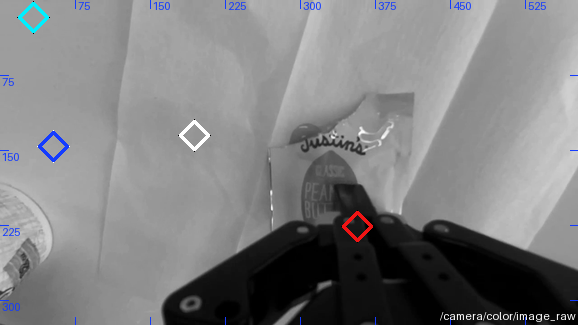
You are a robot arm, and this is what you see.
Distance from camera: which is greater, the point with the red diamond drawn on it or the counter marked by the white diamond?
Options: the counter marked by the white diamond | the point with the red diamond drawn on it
the counter marked by the white diamond
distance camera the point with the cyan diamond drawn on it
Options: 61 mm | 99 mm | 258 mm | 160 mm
160 mm
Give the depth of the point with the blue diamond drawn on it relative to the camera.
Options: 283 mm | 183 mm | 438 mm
183 mm
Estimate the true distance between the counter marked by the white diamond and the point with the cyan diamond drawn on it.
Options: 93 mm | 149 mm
93 mm
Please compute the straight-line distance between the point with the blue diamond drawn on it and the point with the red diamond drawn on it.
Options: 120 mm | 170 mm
170 mm
